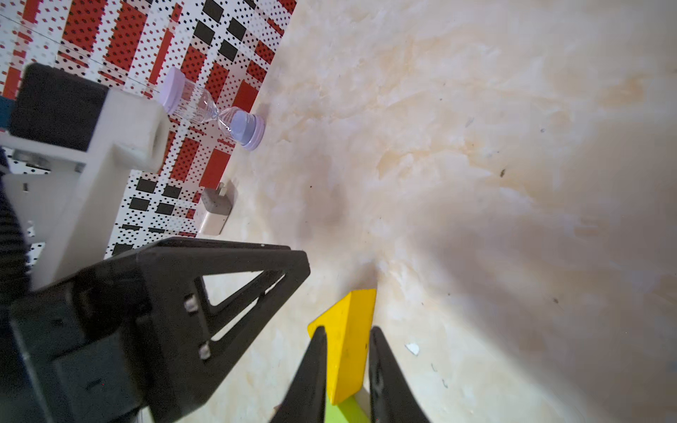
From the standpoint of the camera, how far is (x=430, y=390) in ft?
0.41

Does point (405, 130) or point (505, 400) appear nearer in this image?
point (505, 400)

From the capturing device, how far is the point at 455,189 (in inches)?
5.44

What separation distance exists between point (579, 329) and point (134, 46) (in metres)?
0.47

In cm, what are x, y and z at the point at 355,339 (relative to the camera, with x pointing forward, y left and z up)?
(14.1, -0.9, -7.3)

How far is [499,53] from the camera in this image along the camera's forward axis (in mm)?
138

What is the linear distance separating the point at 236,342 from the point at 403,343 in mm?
92

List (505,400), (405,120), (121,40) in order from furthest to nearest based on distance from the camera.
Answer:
1. (121,40)
2. (405,120)
3. (505,400)

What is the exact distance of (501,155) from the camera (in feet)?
0.42

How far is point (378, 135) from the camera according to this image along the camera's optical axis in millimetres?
181

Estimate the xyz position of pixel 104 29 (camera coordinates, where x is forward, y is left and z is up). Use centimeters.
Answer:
(27.2, 27.1, 19.1)

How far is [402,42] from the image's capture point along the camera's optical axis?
185 mm

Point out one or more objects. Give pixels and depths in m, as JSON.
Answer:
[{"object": "small yellow painted wooden wedge", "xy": [348, 322], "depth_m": 0.135}]

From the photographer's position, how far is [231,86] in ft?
1.24

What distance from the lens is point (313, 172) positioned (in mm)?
220

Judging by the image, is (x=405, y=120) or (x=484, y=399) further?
(x=405, y=120)

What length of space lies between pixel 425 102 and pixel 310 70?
0.15 metres

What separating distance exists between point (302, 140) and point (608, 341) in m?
0.23
